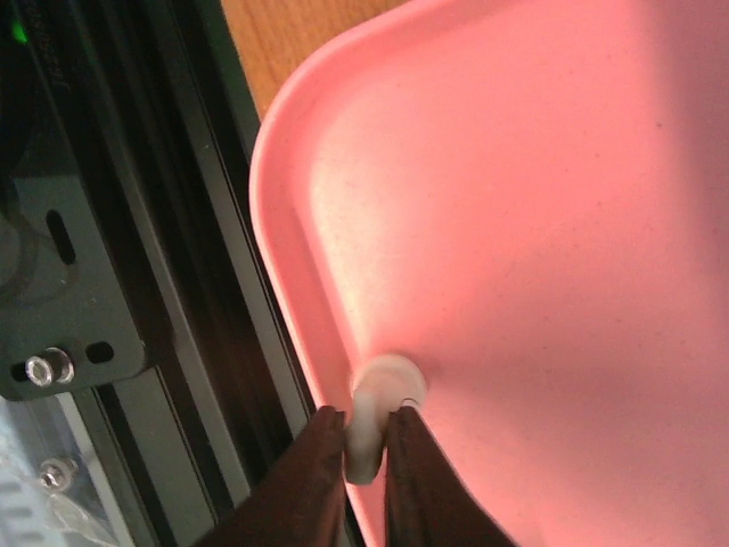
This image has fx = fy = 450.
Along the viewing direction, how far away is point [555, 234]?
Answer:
93 mm
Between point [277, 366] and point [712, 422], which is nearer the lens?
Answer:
point [712, 422]
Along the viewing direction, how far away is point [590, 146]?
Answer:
88 mm
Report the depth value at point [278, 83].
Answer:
105 mm
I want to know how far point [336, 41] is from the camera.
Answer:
86 mm
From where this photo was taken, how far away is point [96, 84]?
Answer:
123 mm
